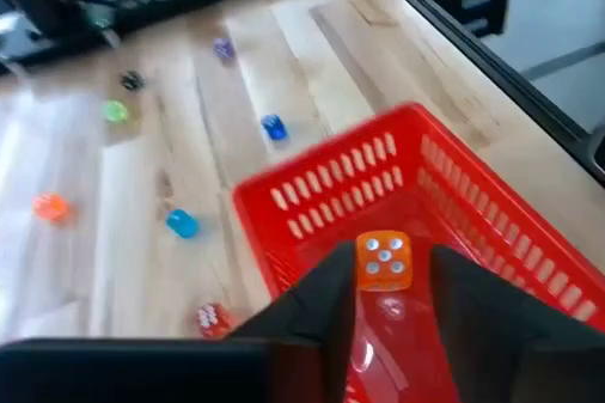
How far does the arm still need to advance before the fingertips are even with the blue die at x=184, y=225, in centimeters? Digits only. 13.6
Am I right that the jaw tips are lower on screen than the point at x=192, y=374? no
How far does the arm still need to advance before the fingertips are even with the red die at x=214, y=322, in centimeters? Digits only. 7.5
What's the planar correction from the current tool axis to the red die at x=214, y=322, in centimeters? left by 8.8, down by 7.7
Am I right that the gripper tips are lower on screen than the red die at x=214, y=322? no
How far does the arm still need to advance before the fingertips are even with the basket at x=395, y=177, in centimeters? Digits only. 13.6
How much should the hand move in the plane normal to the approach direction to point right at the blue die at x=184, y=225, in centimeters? left by 12.5, down by 4.8
